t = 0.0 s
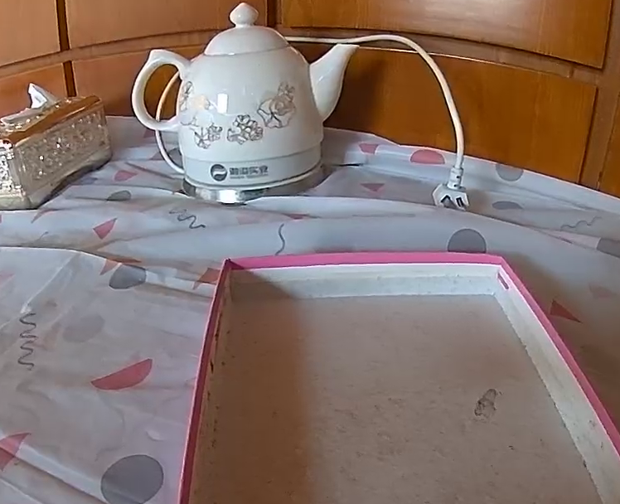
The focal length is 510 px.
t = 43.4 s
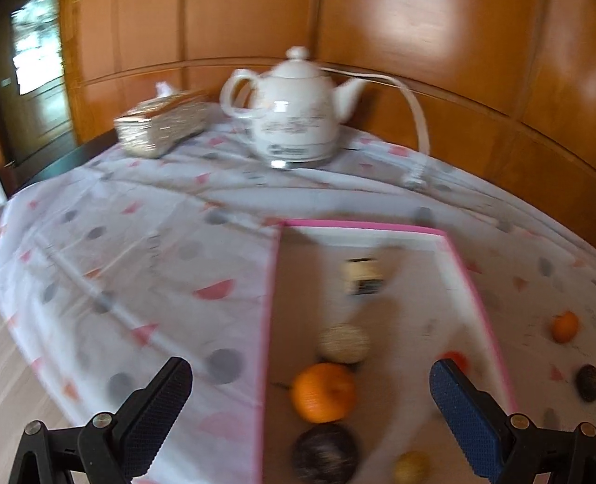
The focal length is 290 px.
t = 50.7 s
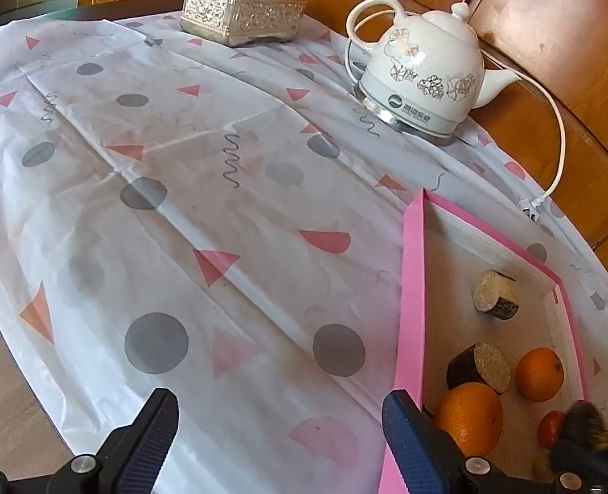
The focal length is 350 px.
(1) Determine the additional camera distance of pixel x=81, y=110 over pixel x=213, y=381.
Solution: Approximately 9.8 centimetres.
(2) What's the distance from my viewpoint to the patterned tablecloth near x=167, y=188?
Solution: Approximately 21.1 centimetres.
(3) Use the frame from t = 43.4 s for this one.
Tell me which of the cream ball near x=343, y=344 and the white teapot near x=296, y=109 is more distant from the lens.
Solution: The white teapot.
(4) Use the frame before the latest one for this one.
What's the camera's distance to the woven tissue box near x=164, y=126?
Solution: Approximately 47.9 centimetres.
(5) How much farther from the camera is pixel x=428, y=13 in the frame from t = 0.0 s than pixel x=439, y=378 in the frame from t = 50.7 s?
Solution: 31.4 centimetres.
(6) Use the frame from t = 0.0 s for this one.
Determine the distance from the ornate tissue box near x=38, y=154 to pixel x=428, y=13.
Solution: Approximately 46.0 centimetres.
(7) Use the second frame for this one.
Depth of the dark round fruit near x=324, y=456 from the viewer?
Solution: Approximately 13.2 centimetres.
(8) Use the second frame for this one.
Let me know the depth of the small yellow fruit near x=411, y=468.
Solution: Approximately 12.4 centimetres.
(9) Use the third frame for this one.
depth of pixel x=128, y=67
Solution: Approximately 32.1 centimetres.
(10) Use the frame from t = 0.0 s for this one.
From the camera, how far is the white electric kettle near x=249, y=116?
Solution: Approximately 45.9 centimetres.
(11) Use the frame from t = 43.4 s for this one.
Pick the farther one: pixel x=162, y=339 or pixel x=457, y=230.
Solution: Pixel x=457, y=230.
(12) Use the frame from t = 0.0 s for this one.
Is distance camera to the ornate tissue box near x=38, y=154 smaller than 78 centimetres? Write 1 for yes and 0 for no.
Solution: 1
